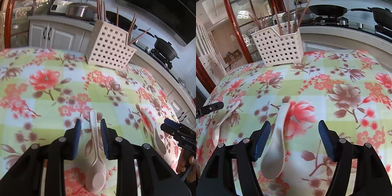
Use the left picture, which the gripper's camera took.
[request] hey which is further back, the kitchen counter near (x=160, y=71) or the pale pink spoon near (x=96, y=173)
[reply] the kitchen counter
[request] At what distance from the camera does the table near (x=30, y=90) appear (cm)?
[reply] approximately 15.1 centimeters
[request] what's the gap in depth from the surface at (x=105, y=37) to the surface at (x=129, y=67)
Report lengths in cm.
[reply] approximately 20.2 centimeters
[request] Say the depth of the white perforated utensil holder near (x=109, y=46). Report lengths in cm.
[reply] approximately 24.5 centimeters
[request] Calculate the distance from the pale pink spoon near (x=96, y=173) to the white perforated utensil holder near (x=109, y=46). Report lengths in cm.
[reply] approximately 29.8 centimeters
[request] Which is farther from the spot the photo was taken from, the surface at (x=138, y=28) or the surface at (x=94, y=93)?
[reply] the surface at (x=138, y=28)
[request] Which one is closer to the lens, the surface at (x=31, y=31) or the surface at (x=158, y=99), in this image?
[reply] the surface at (x=158, y=99)
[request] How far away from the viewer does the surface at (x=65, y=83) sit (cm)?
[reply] approximately 20.0 centimeters
